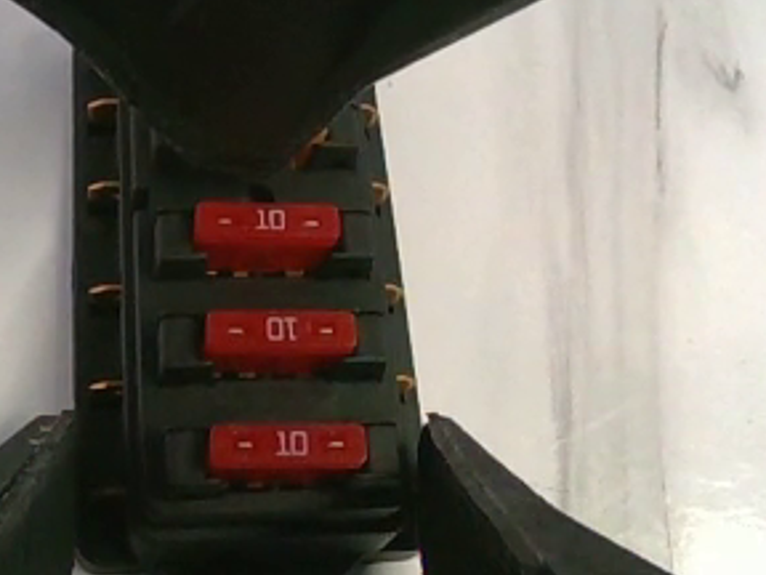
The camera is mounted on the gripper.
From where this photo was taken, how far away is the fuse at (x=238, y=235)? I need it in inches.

5.7 in

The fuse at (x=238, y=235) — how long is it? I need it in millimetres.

21 mm

